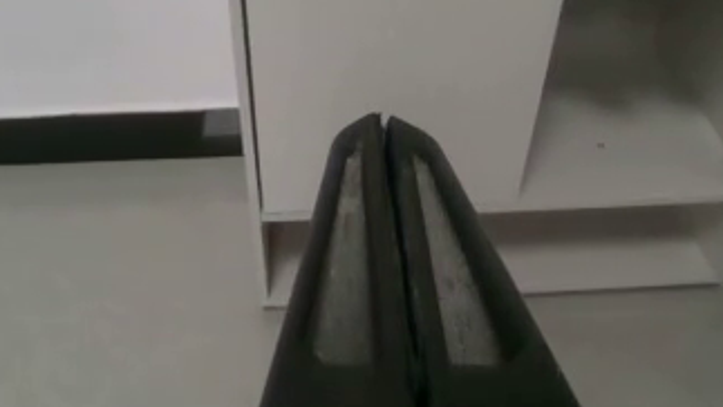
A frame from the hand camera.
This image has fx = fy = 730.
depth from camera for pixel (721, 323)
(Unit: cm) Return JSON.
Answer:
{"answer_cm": 68.5}
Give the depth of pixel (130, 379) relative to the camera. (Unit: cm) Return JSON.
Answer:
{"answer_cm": 61.4}
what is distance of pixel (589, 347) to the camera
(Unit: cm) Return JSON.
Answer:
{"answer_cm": 65.9}
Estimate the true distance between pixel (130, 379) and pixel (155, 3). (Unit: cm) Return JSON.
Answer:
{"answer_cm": 34.5}
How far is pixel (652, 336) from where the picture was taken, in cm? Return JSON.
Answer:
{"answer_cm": 67.0}
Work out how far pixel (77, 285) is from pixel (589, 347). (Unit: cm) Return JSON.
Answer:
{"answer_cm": 46.5}
